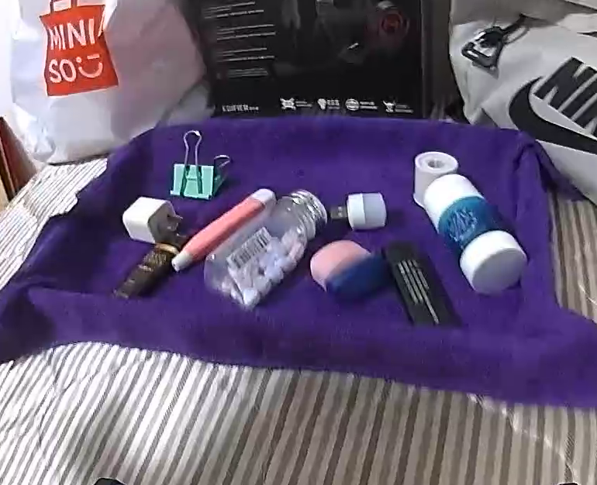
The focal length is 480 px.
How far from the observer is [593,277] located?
25.9 cm

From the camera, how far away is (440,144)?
0.348 meters

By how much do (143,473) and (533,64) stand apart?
0.361m

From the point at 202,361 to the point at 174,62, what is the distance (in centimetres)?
31.2

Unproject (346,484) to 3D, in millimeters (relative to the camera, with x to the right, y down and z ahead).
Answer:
(21, 107, 192)

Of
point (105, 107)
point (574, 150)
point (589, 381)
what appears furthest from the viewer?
point (105, 107)

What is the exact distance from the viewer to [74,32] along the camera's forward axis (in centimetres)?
37.2

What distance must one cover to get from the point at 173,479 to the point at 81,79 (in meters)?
0.368

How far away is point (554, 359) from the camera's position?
18.5 centimetres

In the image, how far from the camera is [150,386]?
0.253 meters

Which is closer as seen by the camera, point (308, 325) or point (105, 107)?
point (308, 325)

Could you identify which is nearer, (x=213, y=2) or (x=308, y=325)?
(x=308, y=325)

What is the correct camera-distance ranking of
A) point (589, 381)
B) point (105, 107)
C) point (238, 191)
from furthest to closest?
point (105, 107)
point (238, 191)
point (589, 381)

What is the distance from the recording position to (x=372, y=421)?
0.214 meters

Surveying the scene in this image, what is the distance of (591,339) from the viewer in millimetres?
187

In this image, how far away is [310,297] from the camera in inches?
10.84

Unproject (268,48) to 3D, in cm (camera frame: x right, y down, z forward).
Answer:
(-3.0, -18.2, 42.0)

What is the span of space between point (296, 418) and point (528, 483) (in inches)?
4.58

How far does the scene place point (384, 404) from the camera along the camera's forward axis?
22.0cm

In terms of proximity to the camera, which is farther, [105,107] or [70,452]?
[105,107]

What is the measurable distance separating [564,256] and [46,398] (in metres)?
0.345

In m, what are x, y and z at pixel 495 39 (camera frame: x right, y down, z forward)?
(0.149, -0.169, 0.334)

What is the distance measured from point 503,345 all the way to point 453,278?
3.18 inches
